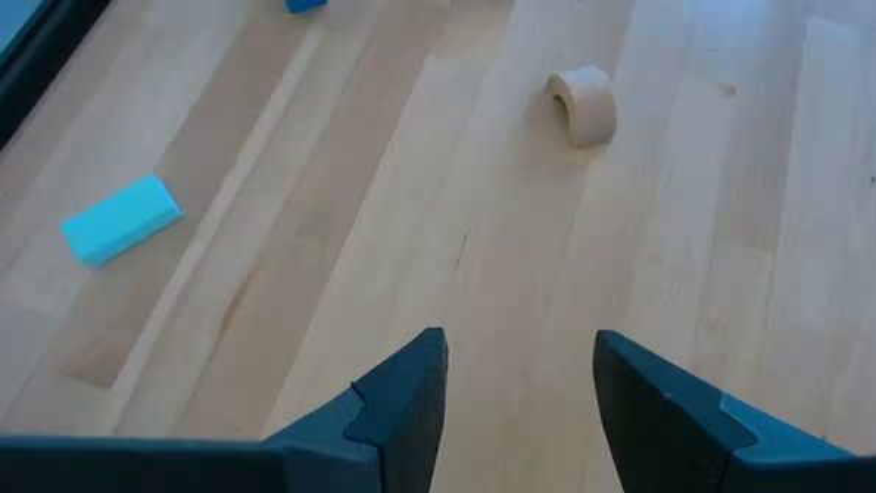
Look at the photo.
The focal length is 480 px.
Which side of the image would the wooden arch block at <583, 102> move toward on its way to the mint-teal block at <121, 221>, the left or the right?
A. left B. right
A
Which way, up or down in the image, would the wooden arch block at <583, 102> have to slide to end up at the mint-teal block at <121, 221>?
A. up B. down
B
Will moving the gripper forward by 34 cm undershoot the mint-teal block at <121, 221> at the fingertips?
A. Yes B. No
B
